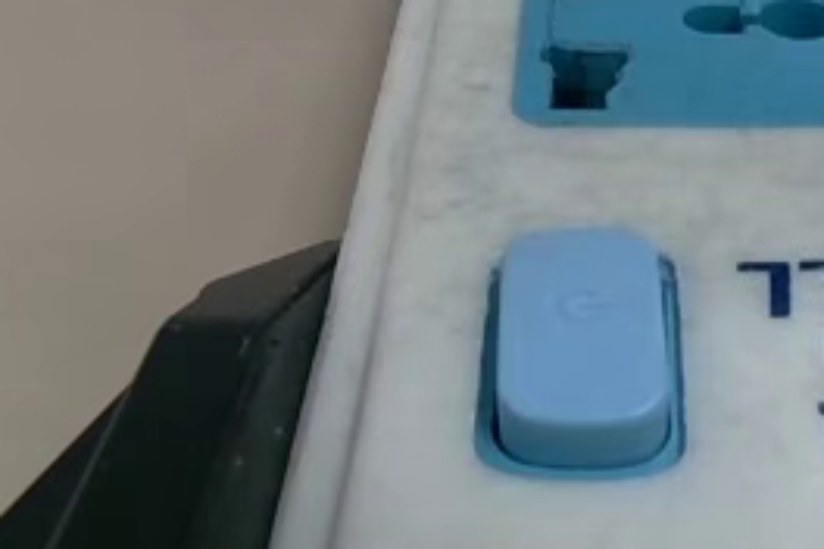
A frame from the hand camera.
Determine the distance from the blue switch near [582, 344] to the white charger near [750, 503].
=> Approximately 0.5 in.
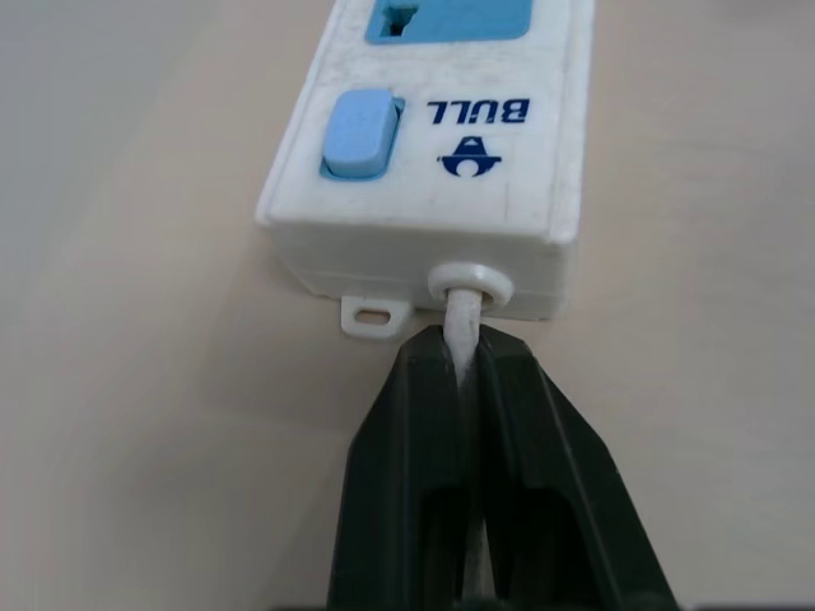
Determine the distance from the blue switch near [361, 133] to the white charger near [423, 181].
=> Approximately 0.6 in.
